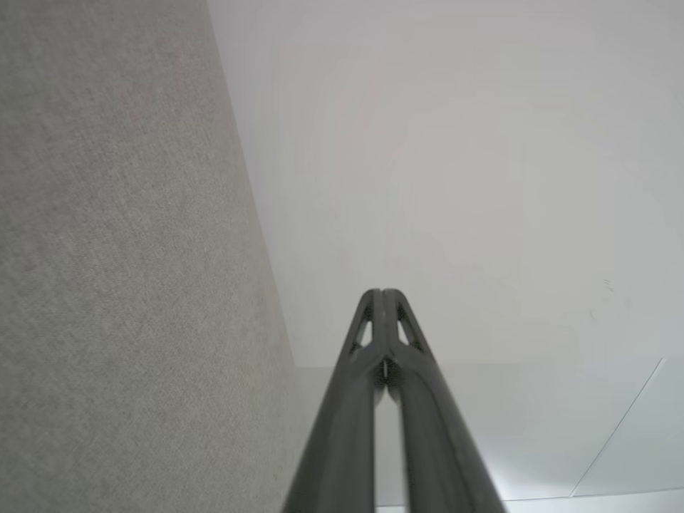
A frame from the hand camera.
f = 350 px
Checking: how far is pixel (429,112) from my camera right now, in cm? It's roughly 45.3 centimetres from the lens.
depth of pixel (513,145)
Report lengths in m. I'd say 0.452 metres.
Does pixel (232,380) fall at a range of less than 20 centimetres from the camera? nope
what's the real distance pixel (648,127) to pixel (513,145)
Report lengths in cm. Best guess: 16.5 centimetres.
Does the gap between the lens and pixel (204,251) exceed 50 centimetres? nope
